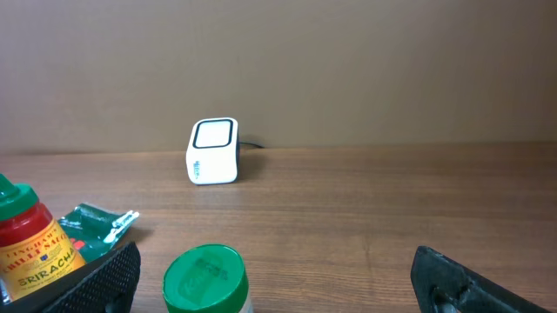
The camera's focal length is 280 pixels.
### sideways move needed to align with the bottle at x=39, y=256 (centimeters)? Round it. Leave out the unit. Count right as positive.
-19

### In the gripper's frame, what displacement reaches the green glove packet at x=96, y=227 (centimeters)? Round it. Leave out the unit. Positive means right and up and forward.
-25, -18, 24

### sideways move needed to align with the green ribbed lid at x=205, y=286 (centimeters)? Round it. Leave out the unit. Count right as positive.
-5

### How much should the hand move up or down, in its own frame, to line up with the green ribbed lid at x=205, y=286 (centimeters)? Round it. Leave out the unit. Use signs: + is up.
-11

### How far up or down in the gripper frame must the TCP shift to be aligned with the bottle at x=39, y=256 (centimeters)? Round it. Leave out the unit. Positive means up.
-10

